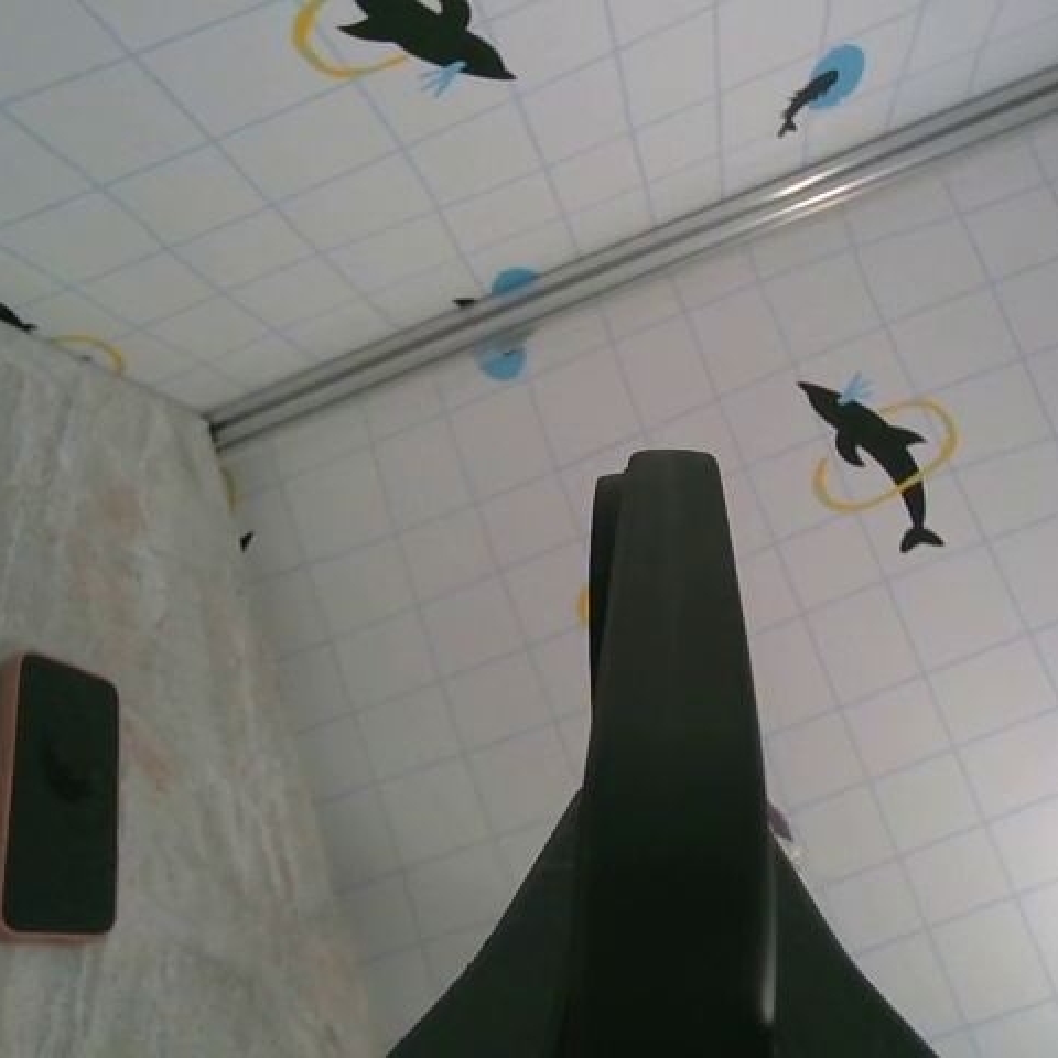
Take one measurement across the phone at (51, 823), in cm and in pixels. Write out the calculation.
Real size ≈ 14.6 cm
Opposite edges: (46, 939), (58, 662)
Size in pixels = sqrt((58 - 46)^2 + (939 - 662)^2) = 277 px
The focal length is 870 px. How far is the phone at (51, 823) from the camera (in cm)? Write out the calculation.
Distance from the camera = focal length * real size / size in pixels = 870 * 14.6 / 277 = 45.9 cm
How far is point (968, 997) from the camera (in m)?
0.703
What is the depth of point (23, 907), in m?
0.407
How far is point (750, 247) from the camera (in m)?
0.812
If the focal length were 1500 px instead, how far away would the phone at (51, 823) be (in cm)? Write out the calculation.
Distance from the camera = focal length * real size / size in pixels = 1500 * 14.6 / 277 = 79.1 cm
